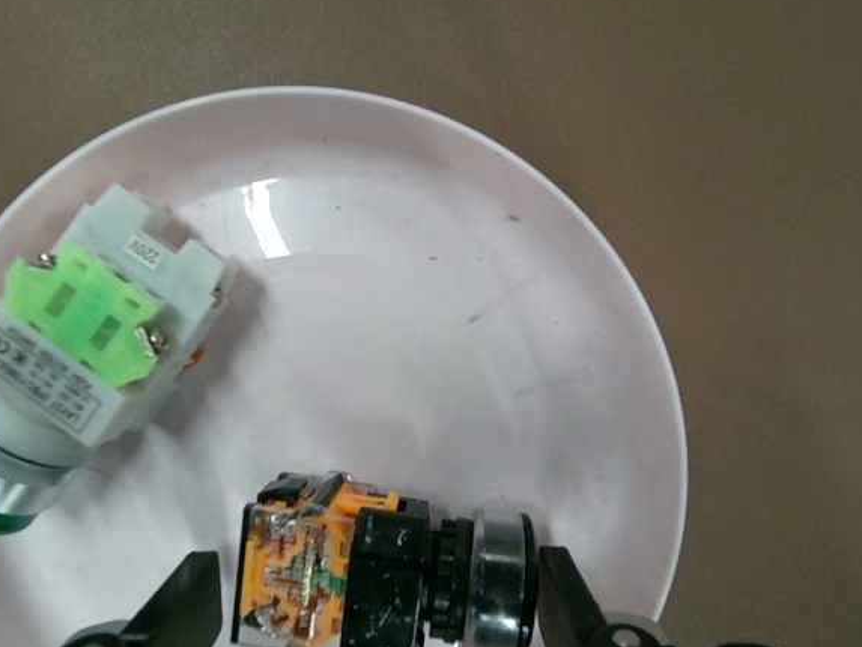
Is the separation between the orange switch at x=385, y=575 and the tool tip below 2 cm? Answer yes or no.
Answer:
No
